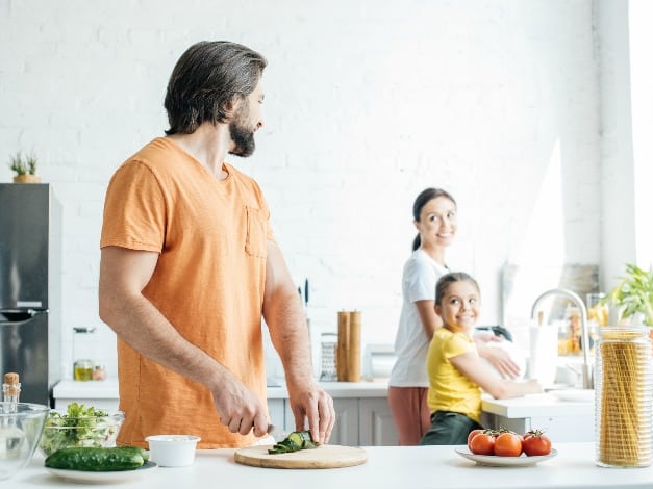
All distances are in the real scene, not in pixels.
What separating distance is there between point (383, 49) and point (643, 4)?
1145 mm

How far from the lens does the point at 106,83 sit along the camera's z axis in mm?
4434

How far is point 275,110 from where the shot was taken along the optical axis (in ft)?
14.9

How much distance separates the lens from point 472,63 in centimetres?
469

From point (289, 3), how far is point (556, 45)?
1256 mm

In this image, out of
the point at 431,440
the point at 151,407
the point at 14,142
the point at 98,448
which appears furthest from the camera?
the point at 14,142

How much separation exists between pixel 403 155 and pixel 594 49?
1.04 m

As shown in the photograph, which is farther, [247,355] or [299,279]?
[299,279]

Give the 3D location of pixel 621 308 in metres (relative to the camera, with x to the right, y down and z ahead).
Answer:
(1.28, 0.28, 4.45)

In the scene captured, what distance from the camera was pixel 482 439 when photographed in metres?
1.91

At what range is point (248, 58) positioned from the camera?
225 centimetres

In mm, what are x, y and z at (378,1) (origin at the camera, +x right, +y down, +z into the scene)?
(237, -1108, 4659)

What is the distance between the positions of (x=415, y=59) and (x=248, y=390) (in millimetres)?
3003

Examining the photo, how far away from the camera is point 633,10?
4.47 meters

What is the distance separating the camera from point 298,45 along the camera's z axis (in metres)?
4.57

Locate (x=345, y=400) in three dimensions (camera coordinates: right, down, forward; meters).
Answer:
(0.07, 0.60, 3.93)

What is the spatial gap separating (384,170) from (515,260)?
0.72 m

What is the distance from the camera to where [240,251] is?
215 centimetres

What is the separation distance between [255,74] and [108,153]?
7.46ft

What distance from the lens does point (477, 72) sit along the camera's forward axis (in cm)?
469

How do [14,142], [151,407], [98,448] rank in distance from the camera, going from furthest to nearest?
[14,142] → [151,407] → [98,448]

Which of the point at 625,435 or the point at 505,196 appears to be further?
the point at 505,196

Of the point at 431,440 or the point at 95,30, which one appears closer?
the point at 431,440
